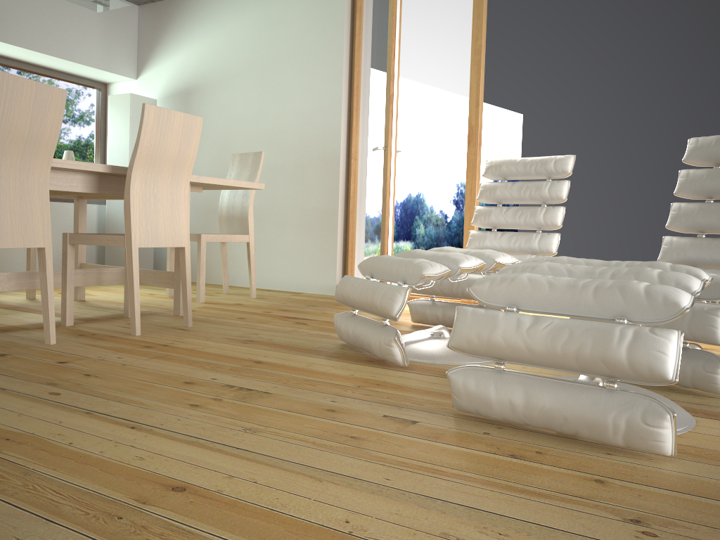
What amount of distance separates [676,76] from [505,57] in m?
1.04

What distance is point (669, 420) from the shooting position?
1.37m

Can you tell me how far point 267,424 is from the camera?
1583mm

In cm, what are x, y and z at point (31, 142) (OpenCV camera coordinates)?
(-125, -42, 238)

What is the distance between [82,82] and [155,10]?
92 centimetres

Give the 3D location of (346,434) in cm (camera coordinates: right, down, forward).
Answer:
(-3, 45, 152)

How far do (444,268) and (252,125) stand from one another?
3.13 meters

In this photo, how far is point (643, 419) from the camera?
4.57 feet

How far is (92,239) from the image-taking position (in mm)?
2850

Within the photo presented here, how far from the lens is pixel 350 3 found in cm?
463

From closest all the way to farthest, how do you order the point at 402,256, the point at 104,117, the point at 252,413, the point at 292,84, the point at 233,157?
the point at 252,413 → the point at 402,256 → the point at 233,157 → the point at 292,84 → the point at 104,117

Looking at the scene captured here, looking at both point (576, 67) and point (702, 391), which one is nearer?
point (702, 391)

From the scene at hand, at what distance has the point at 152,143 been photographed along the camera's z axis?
2.77 m

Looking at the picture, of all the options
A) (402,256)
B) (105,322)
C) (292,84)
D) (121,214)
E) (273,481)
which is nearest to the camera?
(273,481)

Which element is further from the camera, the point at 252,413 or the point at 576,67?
the point at 576,67

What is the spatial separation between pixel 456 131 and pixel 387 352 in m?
25.5

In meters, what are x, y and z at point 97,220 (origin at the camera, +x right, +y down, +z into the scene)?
(-2.26, -0.27, 5.36)

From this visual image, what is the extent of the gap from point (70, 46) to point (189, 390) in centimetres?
423

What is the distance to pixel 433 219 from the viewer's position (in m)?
26.0

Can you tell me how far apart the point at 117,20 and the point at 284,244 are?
101 inches

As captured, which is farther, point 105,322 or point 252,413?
point 105,322

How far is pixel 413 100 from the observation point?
972 inches

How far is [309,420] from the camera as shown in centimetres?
163
